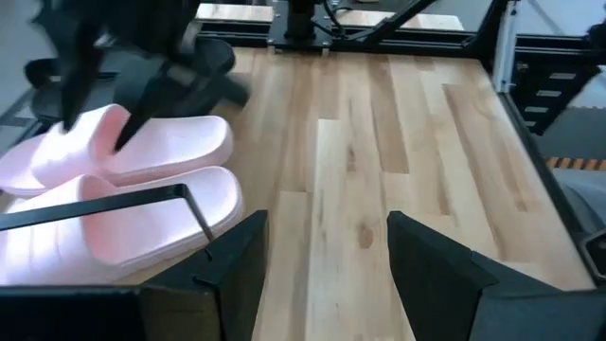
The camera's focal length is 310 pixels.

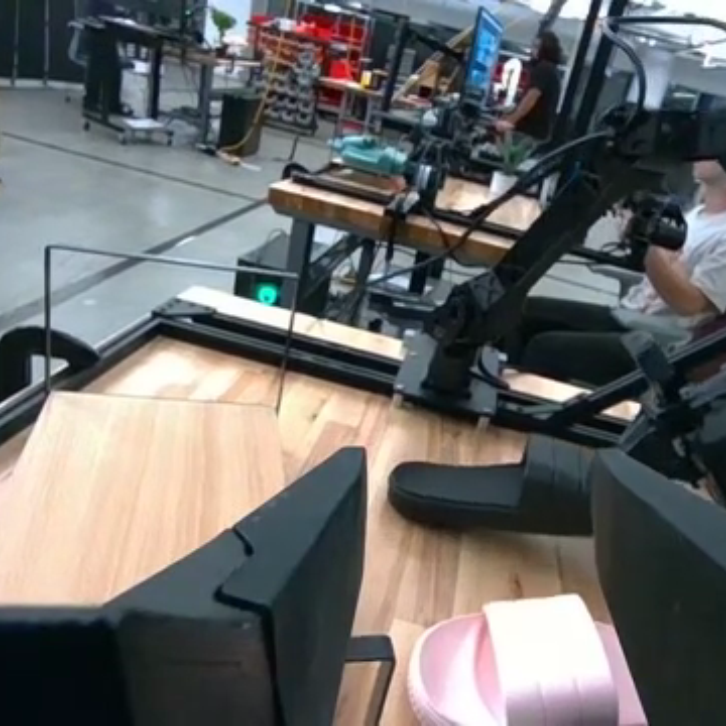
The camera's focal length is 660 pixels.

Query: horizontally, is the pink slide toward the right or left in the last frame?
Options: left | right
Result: right
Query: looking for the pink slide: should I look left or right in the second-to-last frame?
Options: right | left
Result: left
